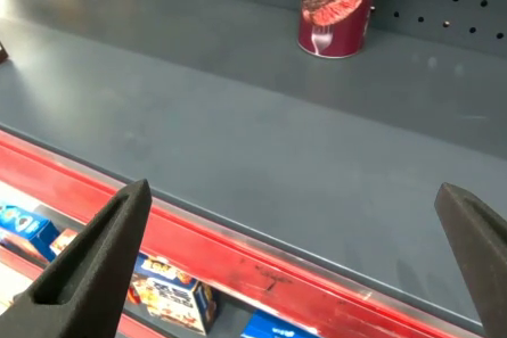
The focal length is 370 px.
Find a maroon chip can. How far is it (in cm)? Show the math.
Pixel: (333, 26)
Edges: (300, 29), (366, 29)
Size in the image = 366 - 300 = 66 px
Actual size ~ 6.3 cm
Depth = focal length * actual size / size in the image = 370 * 6.3 / 66 = 35.3 cm
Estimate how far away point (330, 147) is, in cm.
28.8
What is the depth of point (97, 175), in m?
0.263
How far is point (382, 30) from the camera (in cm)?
40.3
